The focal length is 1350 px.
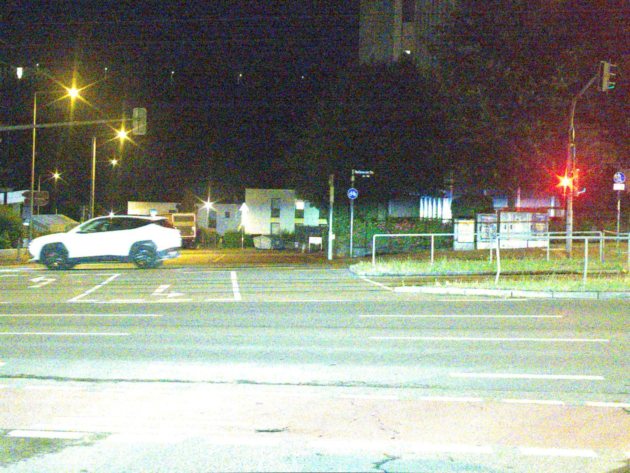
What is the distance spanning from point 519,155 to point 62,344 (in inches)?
1579

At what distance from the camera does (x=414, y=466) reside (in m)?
8.67

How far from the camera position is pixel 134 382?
12624 mm

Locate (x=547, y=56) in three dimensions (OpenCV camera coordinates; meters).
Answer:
(9.30, -7.13, 54.07)

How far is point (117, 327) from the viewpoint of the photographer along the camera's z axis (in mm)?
18362

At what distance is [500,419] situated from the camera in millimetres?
10709

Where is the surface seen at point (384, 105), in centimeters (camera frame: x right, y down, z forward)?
(301, -567, 5861)

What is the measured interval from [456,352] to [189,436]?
21.9 ft

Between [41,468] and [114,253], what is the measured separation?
1264 inches

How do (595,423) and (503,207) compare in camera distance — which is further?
(503,207)

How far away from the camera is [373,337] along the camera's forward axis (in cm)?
1723

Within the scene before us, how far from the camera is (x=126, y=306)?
885 inches

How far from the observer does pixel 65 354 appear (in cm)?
1493

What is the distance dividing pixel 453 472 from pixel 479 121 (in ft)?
144

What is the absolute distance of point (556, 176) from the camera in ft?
167

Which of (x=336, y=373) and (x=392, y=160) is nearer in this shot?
(x=336, y=373)

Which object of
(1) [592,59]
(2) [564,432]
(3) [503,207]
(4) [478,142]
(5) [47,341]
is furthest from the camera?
(3) [503,207]

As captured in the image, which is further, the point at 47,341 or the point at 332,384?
the point at 47,341

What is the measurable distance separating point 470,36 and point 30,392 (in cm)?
4361

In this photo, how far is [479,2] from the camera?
52689 millimetres

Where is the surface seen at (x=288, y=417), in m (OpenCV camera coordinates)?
(-0.21, 1.40, 10.57)

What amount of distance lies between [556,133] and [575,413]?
1608 inches

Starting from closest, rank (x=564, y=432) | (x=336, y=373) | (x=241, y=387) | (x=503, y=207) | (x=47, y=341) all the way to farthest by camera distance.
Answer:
(x=564, y=432) → (x=241, y=387) → (x=336, y=373) → (x=47, y=341) → (x=503, y=207)
